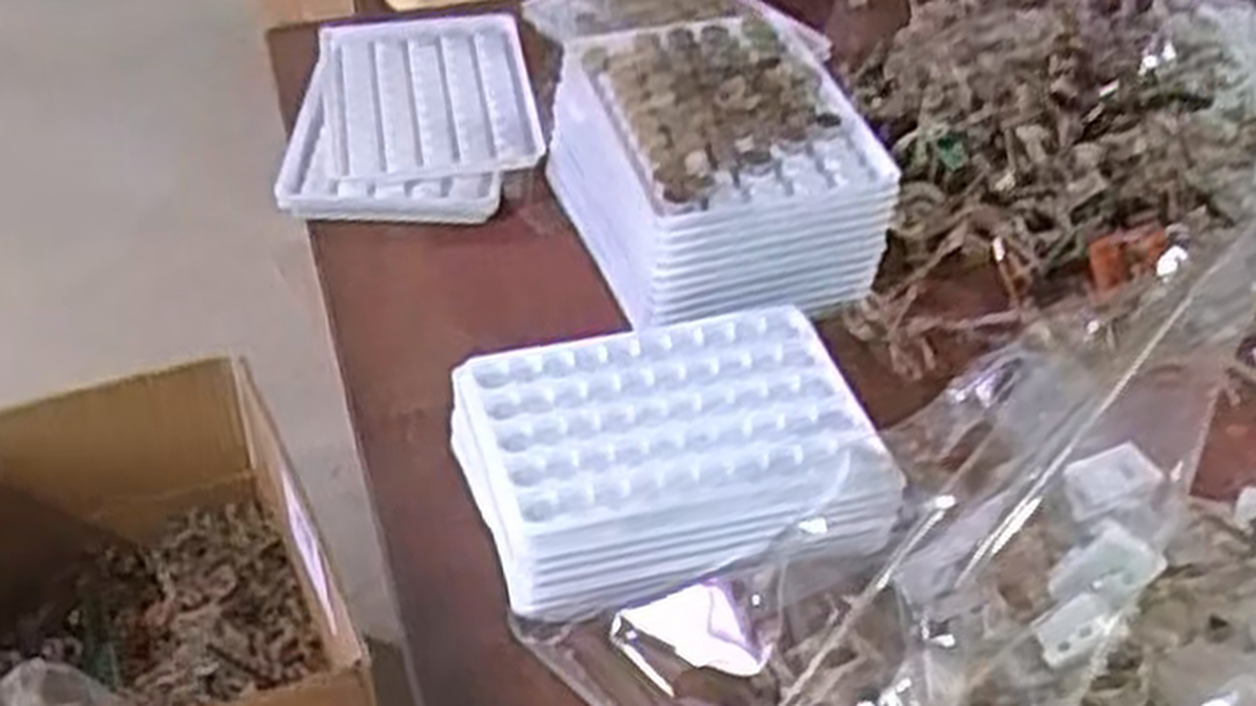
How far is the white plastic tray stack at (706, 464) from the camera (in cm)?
47.0
